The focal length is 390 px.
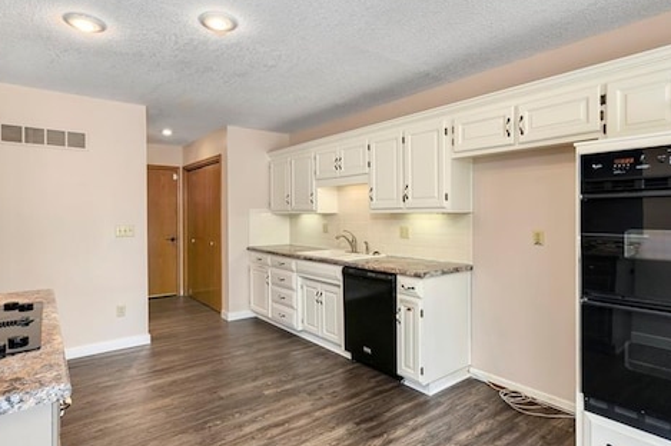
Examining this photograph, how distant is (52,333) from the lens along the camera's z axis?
131 centimetres

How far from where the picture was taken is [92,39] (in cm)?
250

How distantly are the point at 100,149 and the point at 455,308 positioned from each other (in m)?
3.63

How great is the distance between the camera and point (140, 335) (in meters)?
4.08

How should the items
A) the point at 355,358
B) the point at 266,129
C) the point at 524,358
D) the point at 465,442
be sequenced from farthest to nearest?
the point at 266,129 → the point at 355,358 → the point at 524,358 → the point at 465,442

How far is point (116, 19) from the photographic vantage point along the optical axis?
223 cm

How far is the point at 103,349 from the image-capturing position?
3.84 m

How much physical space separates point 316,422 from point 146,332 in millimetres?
2435

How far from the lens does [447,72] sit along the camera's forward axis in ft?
10.5

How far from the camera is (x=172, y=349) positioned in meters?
3.93

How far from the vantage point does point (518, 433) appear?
2.50 metres

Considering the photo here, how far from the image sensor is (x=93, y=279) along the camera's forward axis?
3.80m

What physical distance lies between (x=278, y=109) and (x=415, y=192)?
1830 millimetres

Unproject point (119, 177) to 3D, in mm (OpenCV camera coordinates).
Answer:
(-2200, -461, 3918)

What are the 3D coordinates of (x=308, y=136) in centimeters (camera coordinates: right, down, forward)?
(-37, -115, 516)

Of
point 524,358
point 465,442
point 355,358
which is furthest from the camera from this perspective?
point 355,358

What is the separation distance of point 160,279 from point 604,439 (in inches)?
240

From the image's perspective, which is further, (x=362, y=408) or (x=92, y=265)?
(x=92, y=265)

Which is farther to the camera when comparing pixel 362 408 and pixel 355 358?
pixel 355 358

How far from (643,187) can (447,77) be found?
1823mm

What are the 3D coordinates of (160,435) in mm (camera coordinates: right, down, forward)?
(-1083, 1310, 2423)

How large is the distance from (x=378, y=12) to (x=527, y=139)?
1.27 meters

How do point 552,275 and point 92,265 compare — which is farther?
point 92,265
